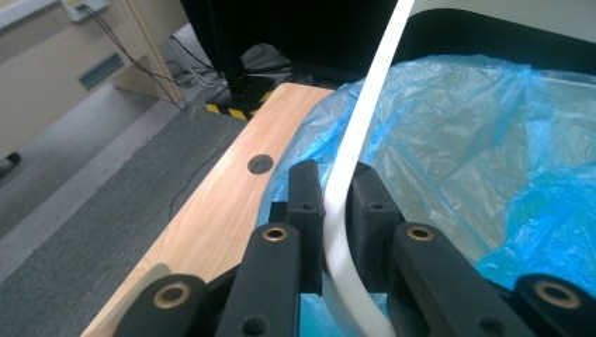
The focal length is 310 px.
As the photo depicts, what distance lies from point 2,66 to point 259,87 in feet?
3.363

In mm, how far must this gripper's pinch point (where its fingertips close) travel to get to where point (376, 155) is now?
79

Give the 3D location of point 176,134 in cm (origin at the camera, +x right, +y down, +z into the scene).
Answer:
(-62.6, -17.5, 155.6)

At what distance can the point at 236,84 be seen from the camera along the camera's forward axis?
5.286 feet

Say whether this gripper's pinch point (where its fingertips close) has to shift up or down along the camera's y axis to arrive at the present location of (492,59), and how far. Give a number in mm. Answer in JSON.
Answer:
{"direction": "up", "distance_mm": 81}

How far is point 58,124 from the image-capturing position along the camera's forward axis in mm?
1715

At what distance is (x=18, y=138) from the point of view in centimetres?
113.0

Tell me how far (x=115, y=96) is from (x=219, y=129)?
800 mm

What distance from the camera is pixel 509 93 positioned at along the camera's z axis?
0.199 m

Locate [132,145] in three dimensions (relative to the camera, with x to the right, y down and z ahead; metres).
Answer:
(-0.840, -0.116, 1.537)

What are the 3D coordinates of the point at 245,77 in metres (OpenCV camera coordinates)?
(-0.290, -0.489, 1.650)

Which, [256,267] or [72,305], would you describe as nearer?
[256,267]

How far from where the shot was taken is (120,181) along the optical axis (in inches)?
54.81

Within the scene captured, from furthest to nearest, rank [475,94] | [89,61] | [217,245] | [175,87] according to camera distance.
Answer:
[175,87] > [89,61] > [217,245] > [475,94]

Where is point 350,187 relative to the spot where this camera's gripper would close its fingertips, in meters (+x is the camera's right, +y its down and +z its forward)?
(0.006, -0.002, -0.020)

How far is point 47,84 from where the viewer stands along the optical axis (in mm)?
1153

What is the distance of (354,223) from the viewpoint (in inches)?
3.37

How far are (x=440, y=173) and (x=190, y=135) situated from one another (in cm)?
149.2

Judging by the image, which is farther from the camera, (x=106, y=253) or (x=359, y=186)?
(x=106, y=253)

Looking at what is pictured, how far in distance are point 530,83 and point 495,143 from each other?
0.044m

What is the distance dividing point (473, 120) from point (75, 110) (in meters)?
2.157

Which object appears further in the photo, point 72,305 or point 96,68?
point 96,68

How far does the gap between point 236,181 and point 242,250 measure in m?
0.138

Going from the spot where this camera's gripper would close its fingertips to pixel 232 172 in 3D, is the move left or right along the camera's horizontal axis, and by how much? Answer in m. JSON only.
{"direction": "left", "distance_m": 0.134}

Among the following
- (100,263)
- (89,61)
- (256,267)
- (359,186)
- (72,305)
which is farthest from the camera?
(89,61)

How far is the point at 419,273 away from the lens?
0.193 ft

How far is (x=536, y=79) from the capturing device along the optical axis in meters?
0.197
